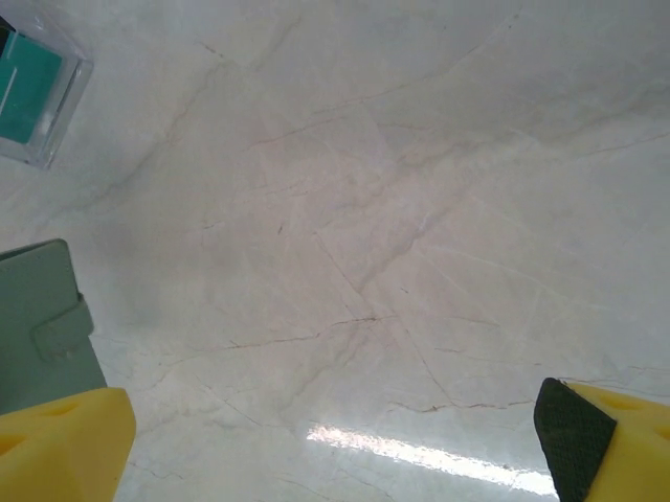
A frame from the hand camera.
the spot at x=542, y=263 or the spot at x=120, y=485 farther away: the spot at x=120, y=485
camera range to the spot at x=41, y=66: 32.4 centimetres
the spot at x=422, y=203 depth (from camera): 20.5 centimetres
